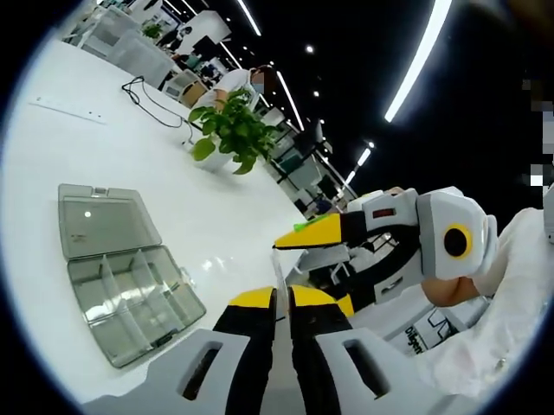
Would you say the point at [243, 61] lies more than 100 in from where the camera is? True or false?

true

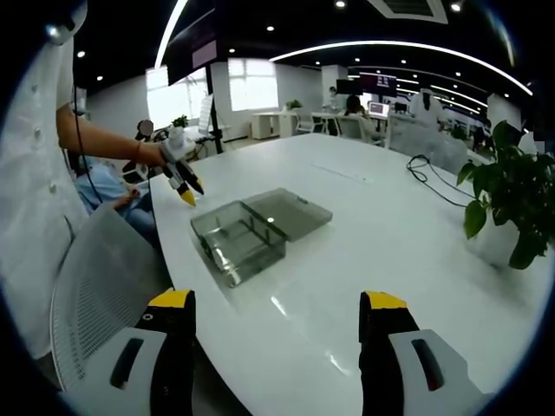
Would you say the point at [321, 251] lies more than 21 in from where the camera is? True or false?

false

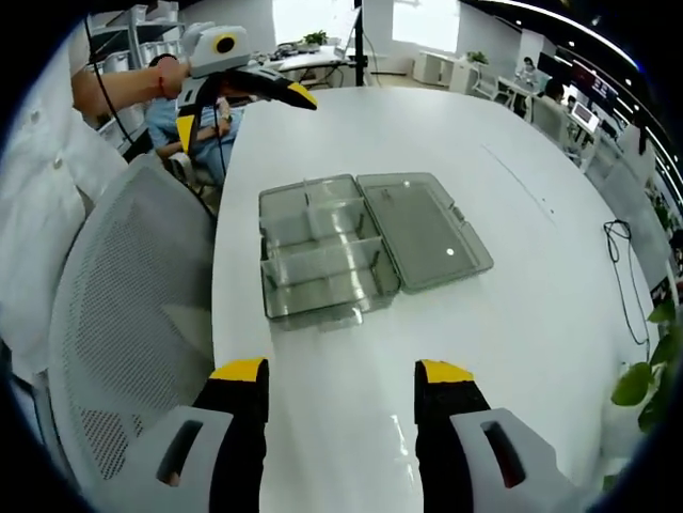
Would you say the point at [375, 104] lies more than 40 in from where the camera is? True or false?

false

